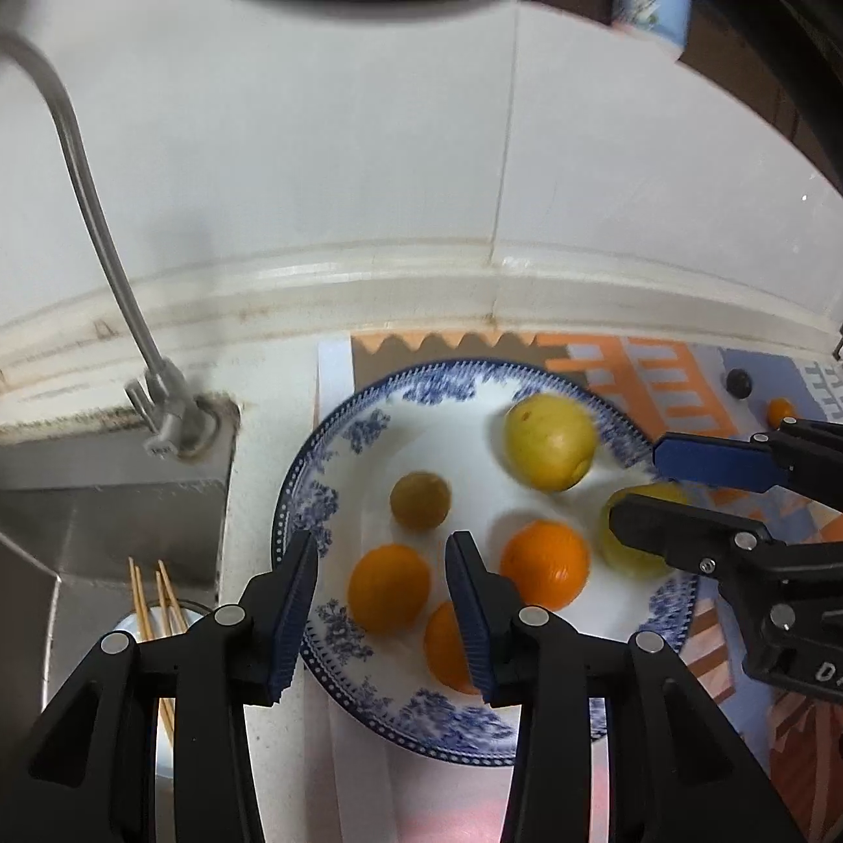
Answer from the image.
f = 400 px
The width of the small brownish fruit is 2.8 cm.
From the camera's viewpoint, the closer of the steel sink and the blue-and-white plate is the blue-and-white plate.
